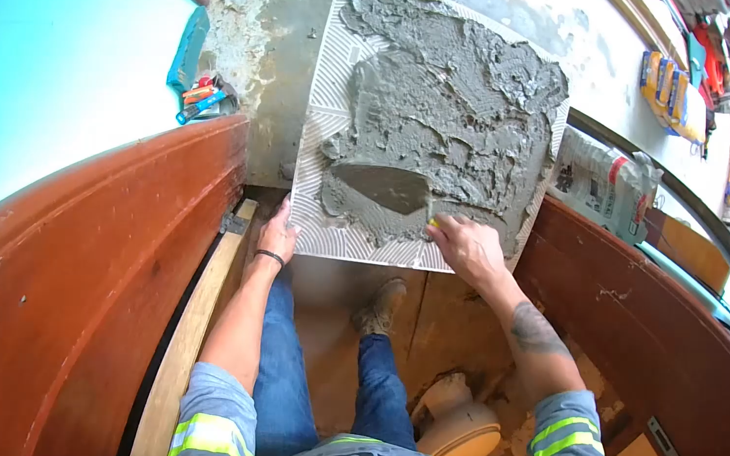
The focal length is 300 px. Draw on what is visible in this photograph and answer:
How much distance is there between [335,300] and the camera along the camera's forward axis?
118.1 centimetres

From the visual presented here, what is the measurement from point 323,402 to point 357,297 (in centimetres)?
67.1

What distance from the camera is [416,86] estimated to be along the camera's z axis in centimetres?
52.3

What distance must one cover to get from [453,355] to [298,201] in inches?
48.52

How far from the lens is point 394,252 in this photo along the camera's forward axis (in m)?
0.662

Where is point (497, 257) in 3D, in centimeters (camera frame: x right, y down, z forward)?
(20.2, 4.2, 42.8)

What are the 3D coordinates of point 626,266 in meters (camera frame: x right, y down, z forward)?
(0.520, 0.064, 0.425)

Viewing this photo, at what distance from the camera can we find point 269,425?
416 millimetres

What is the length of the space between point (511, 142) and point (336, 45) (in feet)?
1.356

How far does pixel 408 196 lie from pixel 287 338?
36.9 cm

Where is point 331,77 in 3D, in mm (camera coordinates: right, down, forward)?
(-57, -273, 493)

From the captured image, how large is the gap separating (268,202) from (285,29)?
55.6 cm

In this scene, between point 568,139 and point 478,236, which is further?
point 568,139

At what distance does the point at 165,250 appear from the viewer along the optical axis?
12.29 inches

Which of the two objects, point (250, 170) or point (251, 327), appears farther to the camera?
point (250, 170)

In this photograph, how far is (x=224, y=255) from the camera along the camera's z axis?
0.572m

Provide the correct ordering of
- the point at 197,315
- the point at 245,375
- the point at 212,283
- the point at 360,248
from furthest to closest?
the point at 360,248 > the point at 212,283 > the point at 197,315 > the point at 245,375

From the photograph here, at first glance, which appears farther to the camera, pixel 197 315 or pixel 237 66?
pixel 237 66

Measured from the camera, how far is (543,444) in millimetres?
230

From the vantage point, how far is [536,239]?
70.3cm

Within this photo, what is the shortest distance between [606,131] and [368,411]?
3.262ft

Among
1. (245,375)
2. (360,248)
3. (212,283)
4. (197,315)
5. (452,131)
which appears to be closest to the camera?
(245,375)

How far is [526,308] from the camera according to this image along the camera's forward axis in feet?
1.230
